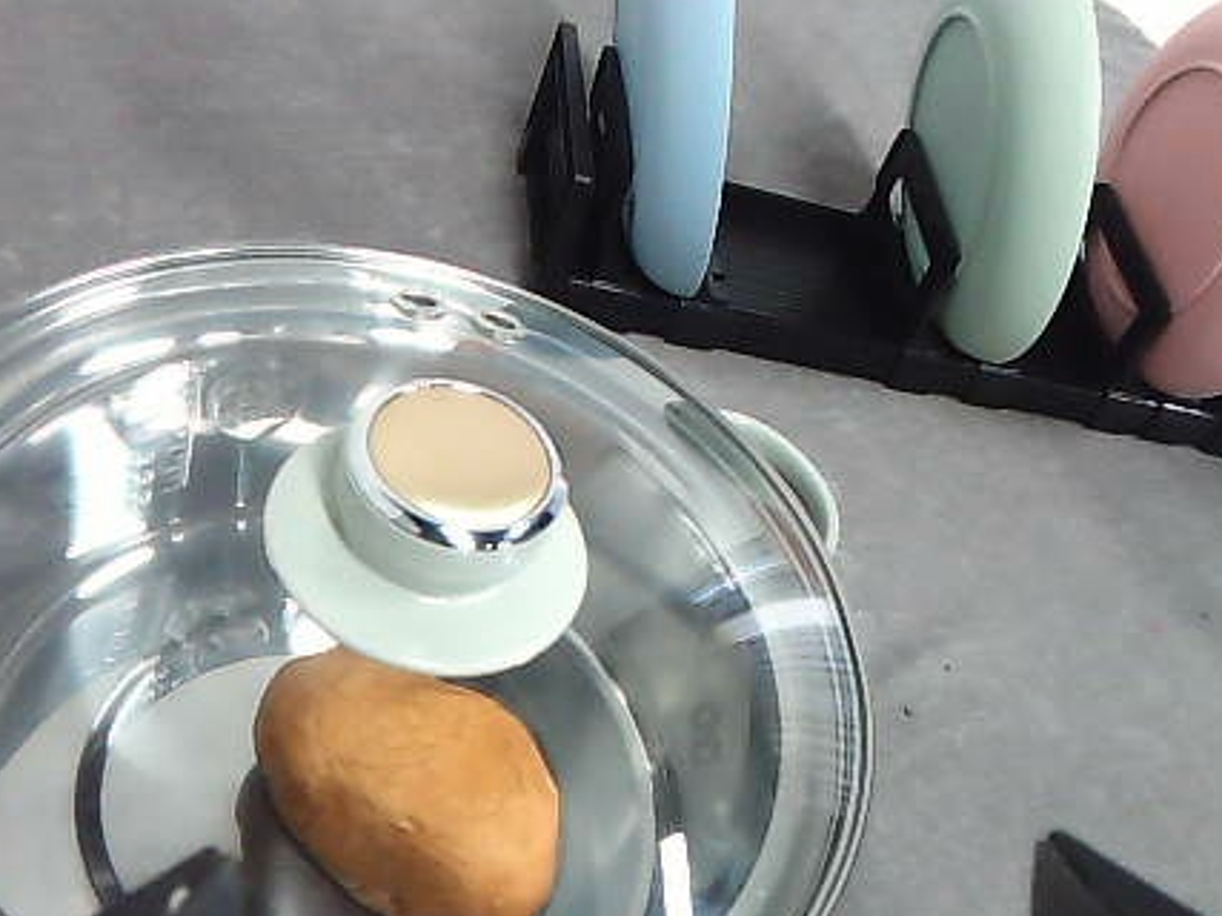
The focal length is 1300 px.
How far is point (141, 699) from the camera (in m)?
0.39
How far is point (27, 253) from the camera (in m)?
0.53
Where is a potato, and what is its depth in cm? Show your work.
Location: (410, 785)
Edge pixels: (258, 718), (555, 866)
Size in the image = sqrt((555 - 258)^2 + (866 - 718)^2) = 332 px
True size: about 8.6 cm
Distance from the camera = focal length * true size / size in the image = 1300 * 8.6 / 332 = 33.7 cm
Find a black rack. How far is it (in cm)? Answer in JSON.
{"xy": [811, 284], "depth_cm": 68.9}
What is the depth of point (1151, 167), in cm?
68.1
